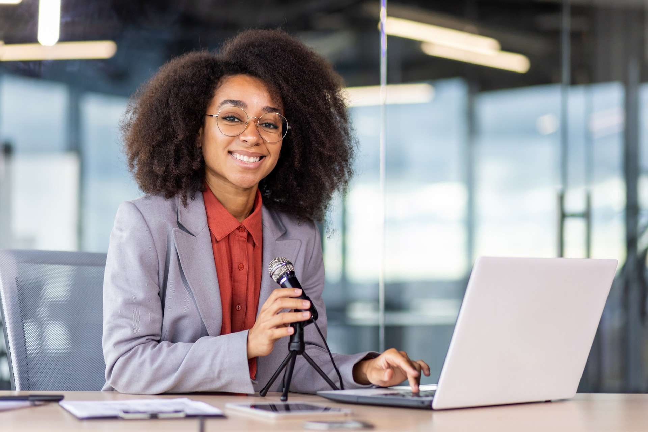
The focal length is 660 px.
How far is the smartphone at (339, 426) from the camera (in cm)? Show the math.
Edge pixels: (304, 426), (373, 425)
True span across the view ≈ 10.1 cm
Span in pixels = √((373 − 304)² + (426 − 425)²) = 69 px
Depth = focal length × true span ÷ span in pixels = 660 × 10.1 ÷ 69 = 96.6 cm
